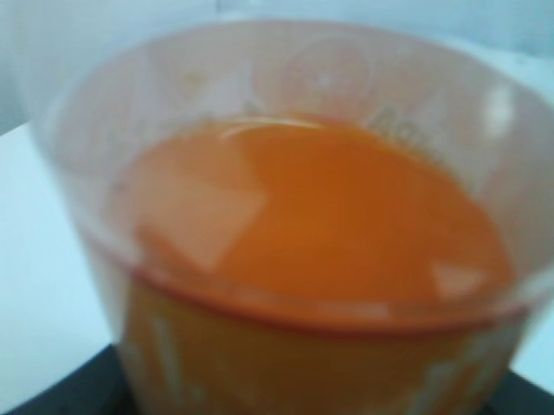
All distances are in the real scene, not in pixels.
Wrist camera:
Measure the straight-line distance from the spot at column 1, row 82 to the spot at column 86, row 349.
263 millimeters
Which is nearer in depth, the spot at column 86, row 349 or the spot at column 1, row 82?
the spot at column 86, row 349
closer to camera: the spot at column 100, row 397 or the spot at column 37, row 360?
the spot at column 100, row 397
